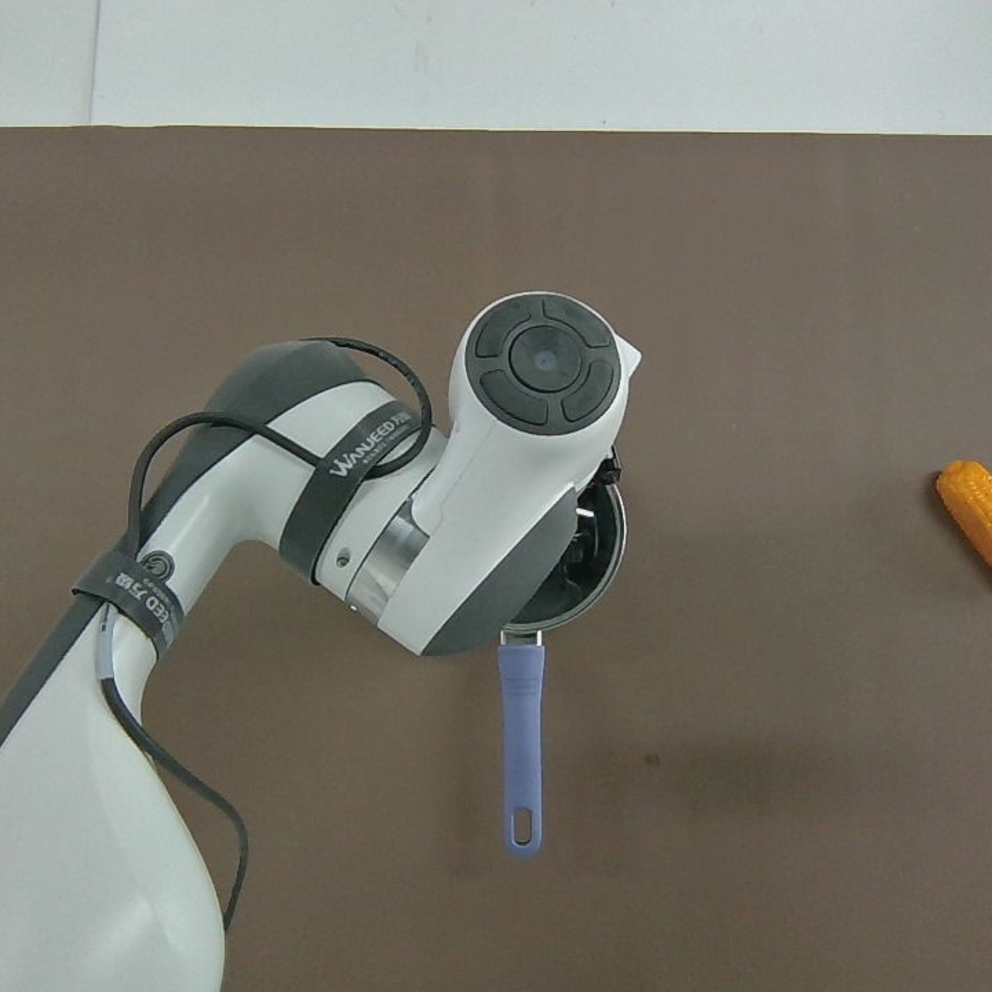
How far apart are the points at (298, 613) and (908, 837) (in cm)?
58.4
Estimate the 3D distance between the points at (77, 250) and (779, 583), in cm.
73.5
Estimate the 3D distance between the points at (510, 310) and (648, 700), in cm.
52.8
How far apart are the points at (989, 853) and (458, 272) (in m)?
0.723
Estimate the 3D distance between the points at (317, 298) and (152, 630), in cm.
54.8
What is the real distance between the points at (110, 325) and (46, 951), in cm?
68.0
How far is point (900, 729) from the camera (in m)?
0.855
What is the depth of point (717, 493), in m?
0.885
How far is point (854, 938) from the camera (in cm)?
82.8
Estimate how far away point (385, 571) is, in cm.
43.5
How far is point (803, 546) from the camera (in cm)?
88.3
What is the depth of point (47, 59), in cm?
93.7
